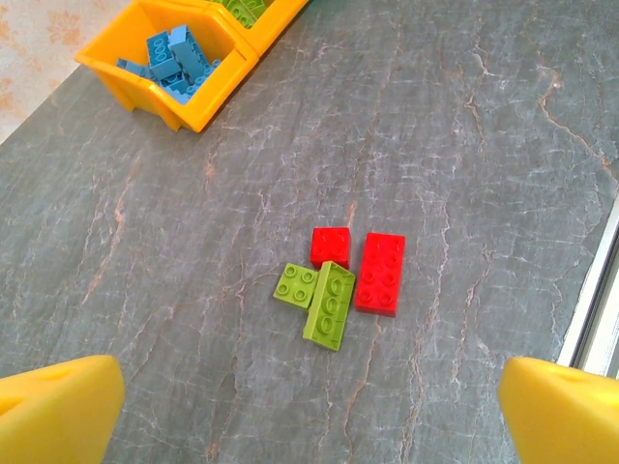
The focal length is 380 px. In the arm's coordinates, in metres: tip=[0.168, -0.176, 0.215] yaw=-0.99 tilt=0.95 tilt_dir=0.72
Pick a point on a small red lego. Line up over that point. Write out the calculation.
Small red lego: at (383, 253)
Going straight down, the gripper lands at: (371, 412)
Gap right in the image ≈ 0.021 m
Gap up in the image ≈ 0.116 m
Image right, in the arm's axes = (cos(yaw), sin(yaw)) = (cos(-0.99), sin(-0.99)) = (0.549, -0.836)
Image up, in the arm's axes = (-sin(yaw), cos(yaw)) = (0.836, 0.549)
Move = gap right * image right + gap up * image up = 0.021 * (0.549, -0.836) + 0.116 * (0.836, 0.549) = (0.109, 0.046) m
New position = tip + move = (0.168, -0.176) + (0.109, 0.046) = (0.277, -0.130) m
Length of the move = sqrt(0.109^2 + 0.046^2) = 0.118 m
Lined up before moving (within 0.02 m)? 0.118 >= 0.02, so no
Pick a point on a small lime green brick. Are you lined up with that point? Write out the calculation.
Small lime green brick: at (297, 282)
Going straight down, the gripper lands at: (371, 412)
Gap right in the image ≈ -0.051 m
Gap up in the image ≈ 0.098 m
Image right, in the arm's axes = (cos(yaw), sin(yaw)) = (cos(-0.99), sin(-0.99)) = (0.549, -0.836)
Image up, in the arm's axes = (-sin(yaw), cos(yaw)) = (0.836, 0.549)
Move = gap right * image right + gap up * image up = -0.051 * (0.549, -0.836) + 0.098 * (0.836, 0.549) = (0.054, 0.096) m
New position = tip + move = (0.168, -0.176) + (0.054, 0.096) = (0.222, -0.080) m
Length of the move = sqrt(0.054^2 + 0.096^2) = 0.110 m
Lined up (within 0.02 m)? 0.110 >= 0.02, so no
